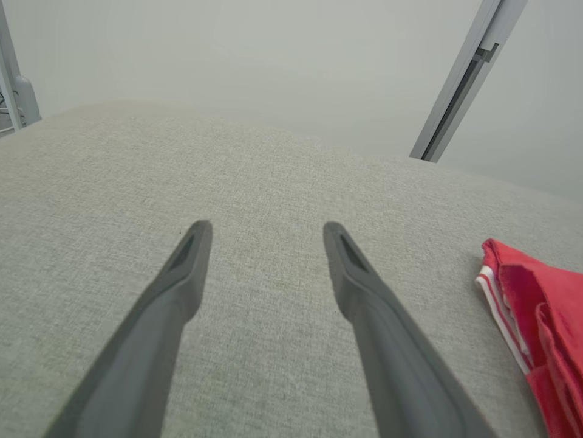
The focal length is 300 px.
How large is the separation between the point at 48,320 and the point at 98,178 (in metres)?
0.135

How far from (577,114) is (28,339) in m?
0.912

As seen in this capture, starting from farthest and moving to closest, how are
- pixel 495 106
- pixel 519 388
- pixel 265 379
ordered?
pixel 495 106 > pixel 519 388 > pixel 265 379

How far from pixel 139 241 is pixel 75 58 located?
0.764 metres

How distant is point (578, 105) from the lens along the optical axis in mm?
605

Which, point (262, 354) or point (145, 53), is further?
point (145, 53)

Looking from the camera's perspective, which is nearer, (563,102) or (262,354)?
(262,354)

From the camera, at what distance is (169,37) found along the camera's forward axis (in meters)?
0.622

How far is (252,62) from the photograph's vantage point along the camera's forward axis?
63.3 centimetres

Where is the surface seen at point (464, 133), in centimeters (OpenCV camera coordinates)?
(39.2, -19.4, 68.1)

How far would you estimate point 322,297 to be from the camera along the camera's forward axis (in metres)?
0.188

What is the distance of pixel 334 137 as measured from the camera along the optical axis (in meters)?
0.714

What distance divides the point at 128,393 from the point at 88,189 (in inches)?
8.96

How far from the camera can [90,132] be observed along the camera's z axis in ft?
1.021

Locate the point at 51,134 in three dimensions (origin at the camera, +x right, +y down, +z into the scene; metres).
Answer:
(-0.258, -0.090, 0.300)

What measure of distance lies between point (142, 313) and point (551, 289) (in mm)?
214

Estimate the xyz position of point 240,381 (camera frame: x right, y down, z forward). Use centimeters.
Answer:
(-2.5, 7.8, 14.4)

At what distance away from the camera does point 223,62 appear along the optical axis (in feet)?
2.104

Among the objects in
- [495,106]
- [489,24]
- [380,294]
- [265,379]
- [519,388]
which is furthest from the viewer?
[495,106]

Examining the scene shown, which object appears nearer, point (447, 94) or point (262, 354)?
point (262, 354)

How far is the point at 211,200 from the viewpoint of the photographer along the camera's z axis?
0.242 metres

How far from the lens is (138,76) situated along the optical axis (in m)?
0.686

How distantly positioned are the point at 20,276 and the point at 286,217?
0.176 m
